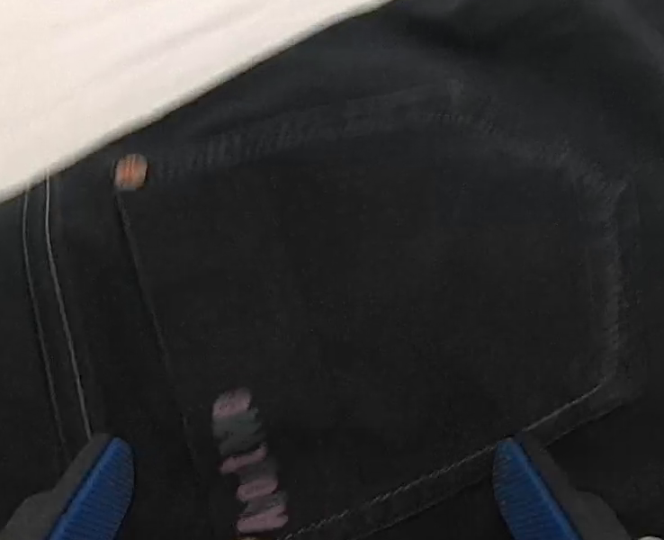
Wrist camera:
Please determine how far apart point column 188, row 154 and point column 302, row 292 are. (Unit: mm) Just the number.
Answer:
67
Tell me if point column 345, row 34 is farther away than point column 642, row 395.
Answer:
Yes.
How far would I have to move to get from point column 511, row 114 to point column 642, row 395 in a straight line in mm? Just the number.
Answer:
104
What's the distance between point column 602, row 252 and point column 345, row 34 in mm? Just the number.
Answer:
133
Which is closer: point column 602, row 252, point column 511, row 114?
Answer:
point column 602, row 252
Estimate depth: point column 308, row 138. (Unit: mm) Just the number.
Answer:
183
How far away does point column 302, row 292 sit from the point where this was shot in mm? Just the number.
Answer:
169
